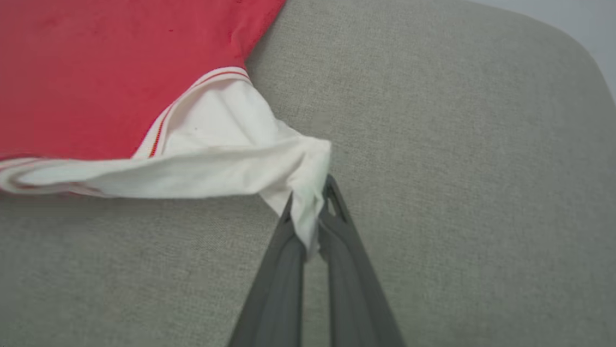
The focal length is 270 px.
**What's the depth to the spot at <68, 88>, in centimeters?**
20.3cm

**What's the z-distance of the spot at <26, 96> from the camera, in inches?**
7.8in

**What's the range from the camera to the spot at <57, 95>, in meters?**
0.200m

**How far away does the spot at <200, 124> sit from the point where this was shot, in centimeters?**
16.0cm

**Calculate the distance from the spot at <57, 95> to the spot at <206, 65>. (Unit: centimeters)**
11.6cm

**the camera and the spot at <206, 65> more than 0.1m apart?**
yes

